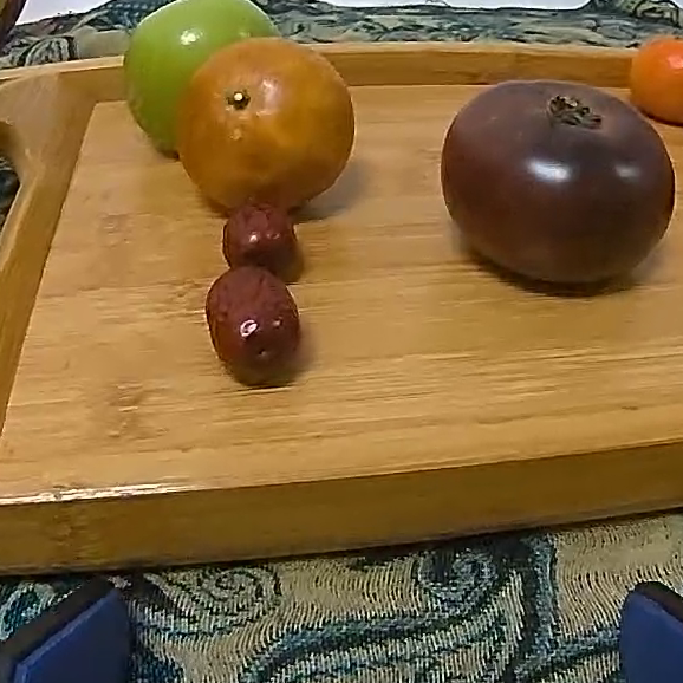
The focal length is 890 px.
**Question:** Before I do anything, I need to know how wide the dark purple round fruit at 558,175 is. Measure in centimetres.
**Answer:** about 6cm

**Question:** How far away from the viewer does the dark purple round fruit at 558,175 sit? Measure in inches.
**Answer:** about 9in

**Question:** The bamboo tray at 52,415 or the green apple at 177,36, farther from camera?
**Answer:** the green apple

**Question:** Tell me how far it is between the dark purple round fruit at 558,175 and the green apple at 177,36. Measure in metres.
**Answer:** about 0.14m

